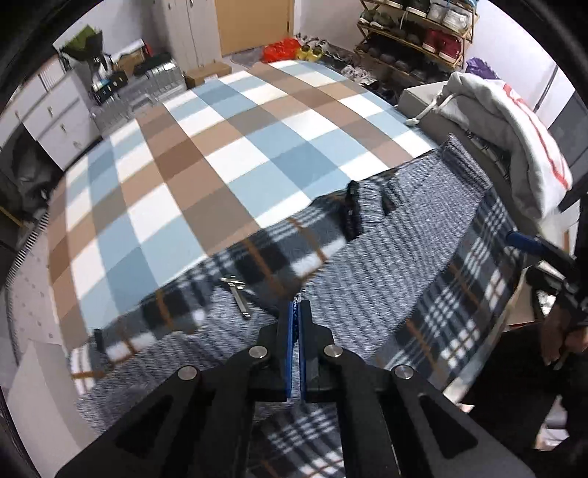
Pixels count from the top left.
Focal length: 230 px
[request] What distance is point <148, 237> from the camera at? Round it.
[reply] 21 cm
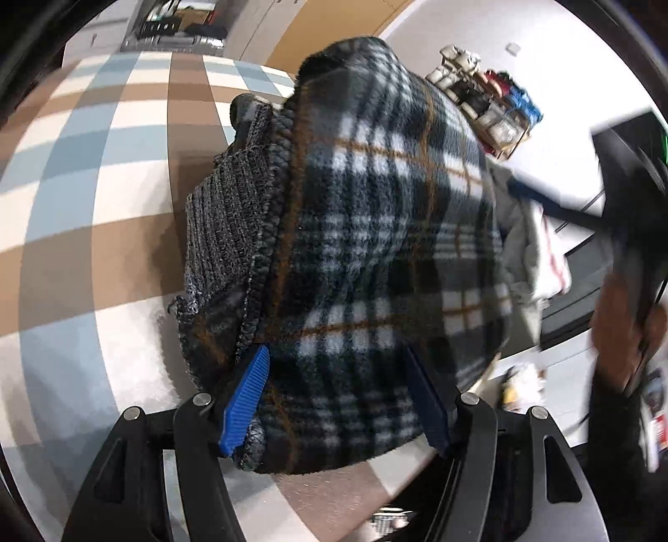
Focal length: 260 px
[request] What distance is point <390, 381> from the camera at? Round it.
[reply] 12 cm
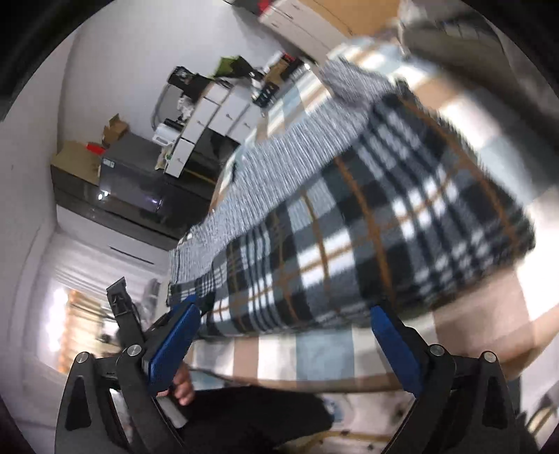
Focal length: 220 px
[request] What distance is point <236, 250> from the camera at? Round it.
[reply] 23 cm
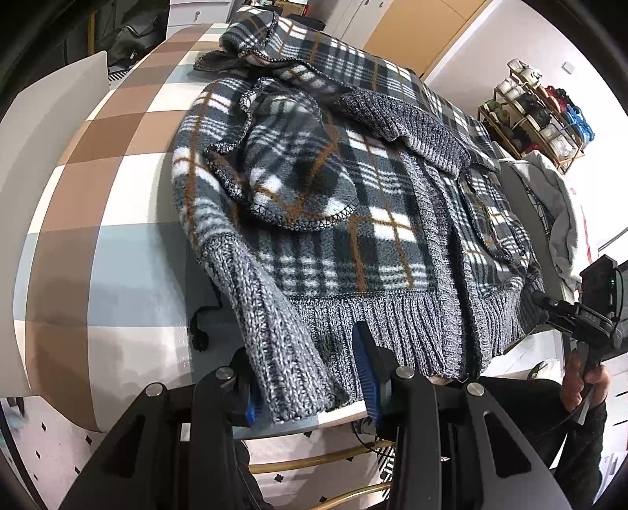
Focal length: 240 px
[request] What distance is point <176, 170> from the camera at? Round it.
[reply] 11 cm
